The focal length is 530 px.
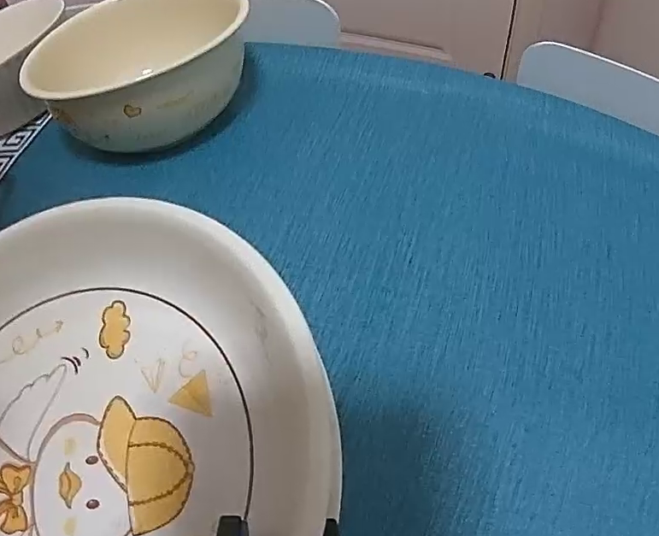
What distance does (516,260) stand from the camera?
0.200 metres

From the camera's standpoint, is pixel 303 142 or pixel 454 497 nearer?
pixel 454 497

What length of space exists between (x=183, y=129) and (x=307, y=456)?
175mm

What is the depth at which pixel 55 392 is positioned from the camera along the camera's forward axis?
0.150m

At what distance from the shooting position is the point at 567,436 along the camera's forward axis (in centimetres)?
15.8

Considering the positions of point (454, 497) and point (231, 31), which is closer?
point (454, 497)

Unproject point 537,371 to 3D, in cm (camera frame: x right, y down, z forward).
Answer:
(7.4, 3.3, 17.3)

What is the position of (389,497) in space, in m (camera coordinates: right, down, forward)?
(0.019, 0.069, 0.149)

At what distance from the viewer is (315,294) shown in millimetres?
192

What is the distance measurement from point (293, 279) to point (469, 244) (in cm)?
7.0

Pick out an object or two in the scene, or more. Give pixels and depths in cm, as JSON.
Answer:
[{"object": "teal cloth-covered worktop", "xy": [486, 298], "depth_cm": 18.9}]

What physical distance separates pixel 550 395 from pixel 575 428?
0.015 meters

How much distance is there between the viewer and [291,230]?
21.0cm

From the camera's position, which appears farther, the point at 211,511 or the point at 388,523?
the point at 388,523

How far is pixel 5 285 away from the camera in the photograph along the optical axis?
15.7 cm

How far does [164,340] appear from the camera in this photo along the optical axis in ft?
0.492

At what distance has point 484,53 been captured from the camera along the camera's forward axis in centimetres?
118.3

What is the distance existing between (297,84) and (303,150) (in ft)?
0.178
